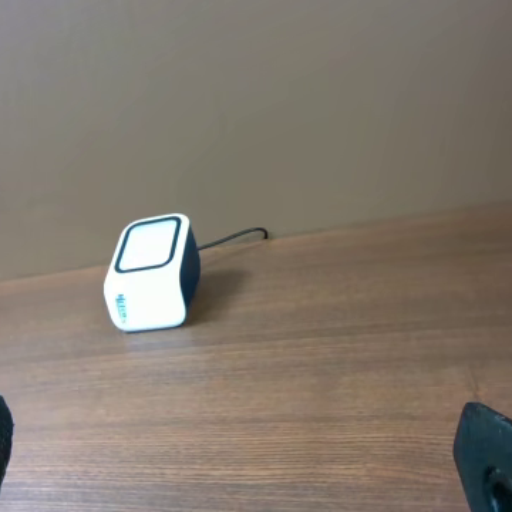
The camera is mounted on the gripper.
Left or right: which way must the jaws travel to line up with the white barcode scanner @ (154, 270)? left
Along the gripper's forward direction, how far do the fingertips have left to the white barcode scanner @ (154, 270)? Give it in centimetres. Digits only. 36.5
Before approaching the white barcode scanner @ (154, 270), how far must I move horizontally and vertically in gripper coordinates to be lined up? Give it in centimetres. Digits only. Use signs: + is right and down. [-8.6, 14.7]
